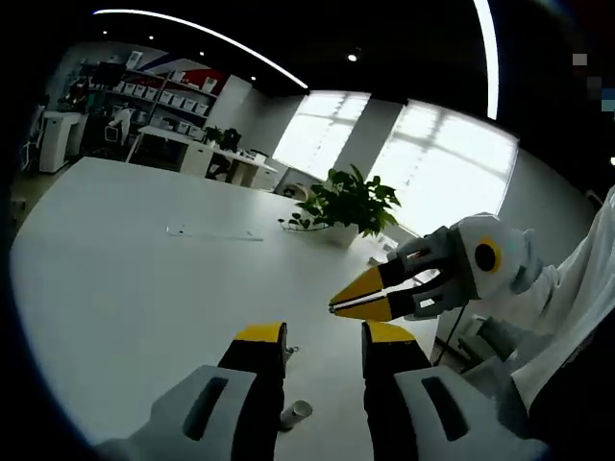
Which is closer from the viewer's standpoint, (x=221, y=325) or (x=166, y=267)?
(x=221, y=325)

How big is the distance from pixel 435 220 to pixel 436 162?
749mm

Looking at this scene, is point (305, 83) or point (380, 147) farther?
point (305, 83)

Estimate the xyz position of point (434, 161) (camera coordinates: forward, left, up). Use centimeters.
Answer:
(219.8, -145.3, 93.3)

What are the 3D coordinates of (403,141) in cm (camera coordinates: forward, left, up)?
(246.2, -113.9, 129.5)

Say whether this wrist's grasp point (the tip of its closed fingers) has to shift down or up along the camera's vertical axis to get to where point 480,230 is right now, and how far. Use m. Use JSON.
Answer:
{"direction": "up", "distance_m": 0.062}

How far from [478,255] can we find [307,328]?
1.004 feet

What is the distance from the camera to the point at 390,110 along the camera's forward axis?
2.550 metres

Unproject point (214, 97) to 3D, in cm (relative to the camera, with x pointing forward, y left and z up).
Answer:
(366.8, 262.2, 338.6)

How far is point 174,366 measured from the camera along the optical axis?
0.155m

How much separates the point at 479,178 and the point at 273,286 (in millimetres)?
2608

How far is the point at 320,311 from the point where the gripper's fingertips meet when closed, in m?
0.316

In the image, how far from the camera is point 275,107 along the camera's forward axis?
4.448 metres

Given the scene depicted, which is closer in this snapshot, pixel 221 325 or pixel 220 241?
pixel 221 325

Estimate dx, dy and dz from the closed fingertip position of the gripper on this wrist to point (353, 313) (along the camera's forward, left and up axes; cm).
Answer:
(4.3, -2.3, -0.7)

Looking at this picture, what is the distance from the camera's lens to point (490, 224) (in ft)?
0.390

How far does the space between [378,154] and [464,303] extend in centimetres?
284.9

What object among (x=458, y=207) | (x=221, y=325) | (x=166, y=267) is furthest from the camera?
(x=458, y=207)

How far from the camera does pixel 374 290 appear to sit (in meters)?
0.162

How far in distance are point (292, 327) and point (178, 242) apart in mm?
307

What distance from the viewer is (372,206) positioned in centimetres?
86.0

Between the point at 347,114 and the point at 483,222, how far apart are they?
3.697 meters

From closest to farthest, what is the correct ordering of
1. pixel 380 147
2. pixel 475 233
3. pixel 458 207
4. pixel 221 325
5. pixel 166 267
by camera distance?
pixel 475 233 < pixel 221 325 < pixel 166 267 < pixel 458 207 < pixel 380 147

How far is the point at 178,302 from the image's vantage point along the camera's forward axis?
24.5 cm

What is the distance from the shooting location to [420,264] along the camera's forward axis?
0.167 meters

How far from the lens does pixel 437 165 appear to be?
2.177 metres

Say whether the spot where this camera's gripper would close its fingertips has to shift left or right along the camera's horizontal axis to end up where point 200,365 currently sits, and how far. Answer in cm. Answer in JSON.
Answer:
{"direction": "left", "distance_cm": 15.2}
